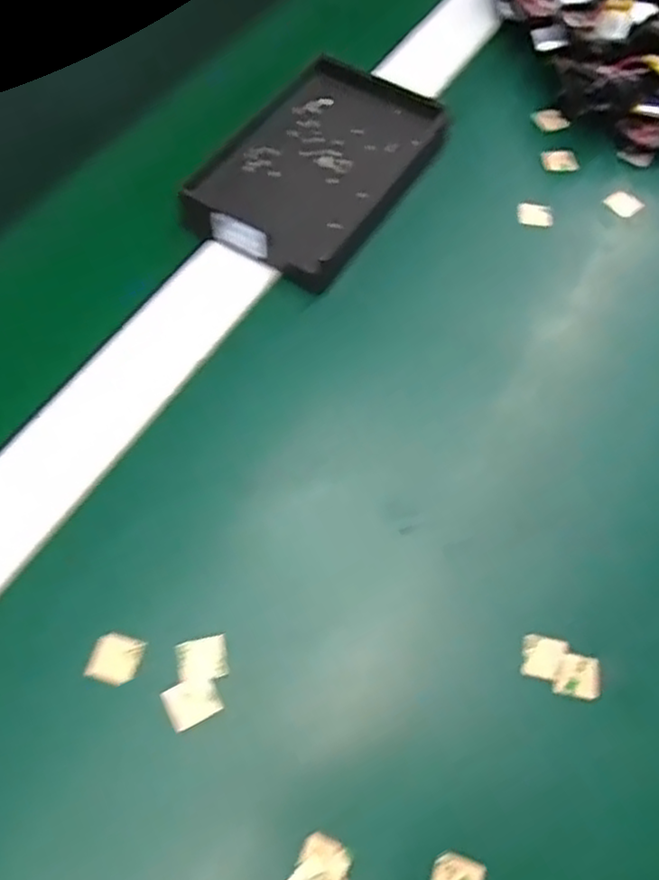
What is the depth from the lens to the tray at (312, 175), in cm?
38.2
